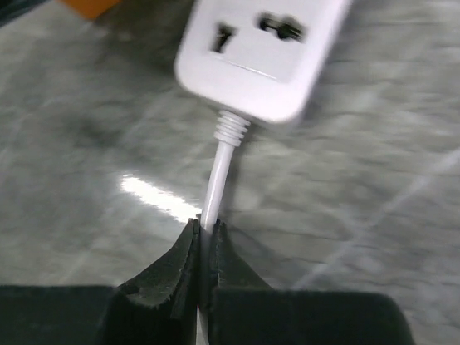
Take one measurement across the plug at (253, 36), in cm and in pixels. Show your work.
Real span ≈ 5.0 cm
Edges: (192, 12), (323, 65)
Span in pixels = sqrt((323 - 192)^2 + (65 - 12)^2) = 141 px
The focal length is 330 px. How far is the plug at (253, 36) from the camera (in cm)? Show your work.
Distance = focal length * real span / span in pixels = 330 * 5.0 / 141 = 11.7 cm
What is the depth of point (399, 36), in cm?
12.9
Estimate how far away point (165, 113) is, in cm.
15.3
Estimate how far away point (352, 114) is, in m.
0.135
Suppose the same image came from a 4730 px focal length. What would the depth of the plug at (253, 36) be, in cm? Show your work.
Distance = focal length * real span / span in pixels = 4730 * 5.0 / 141 = 167.7 cm
